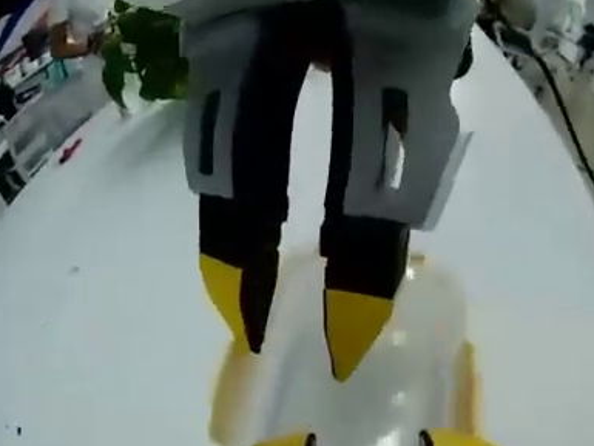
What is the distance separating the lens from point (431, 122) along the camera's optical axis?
70 mm

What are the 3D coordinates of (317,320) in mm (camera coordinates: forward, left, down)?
(235, -14, 71)

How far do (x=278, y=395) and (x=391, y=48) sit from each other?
20.7 cm

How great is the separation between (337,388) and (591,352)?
0.662 ft

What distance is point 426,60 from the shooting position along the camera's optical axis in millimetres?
66

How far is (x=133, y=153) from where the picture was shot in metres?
0.531

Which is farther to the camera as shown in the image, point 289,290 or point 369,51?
point 289,290

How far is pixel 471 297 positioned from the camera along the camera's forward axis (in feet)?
0.724

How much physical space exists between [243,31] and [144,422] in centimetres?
25.5

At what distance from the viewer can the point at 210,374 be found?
0.220 m

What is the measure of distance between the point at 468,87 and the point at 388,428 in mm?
562

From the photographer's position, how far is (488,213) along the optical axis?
0.278 meters

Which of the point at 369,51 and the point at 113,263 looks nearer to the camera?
the point at 369,51

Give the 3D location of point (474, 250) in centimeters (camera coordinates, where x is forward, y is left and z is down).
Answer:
(25.0, -15.1, 2.0)

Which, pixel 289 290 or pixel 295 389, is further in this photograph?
pixel 289 290

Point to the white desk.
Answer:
(68, 326)

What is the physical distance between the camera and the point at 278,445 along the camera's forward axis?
0.086 metres

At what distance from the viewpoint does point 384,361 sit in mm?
200
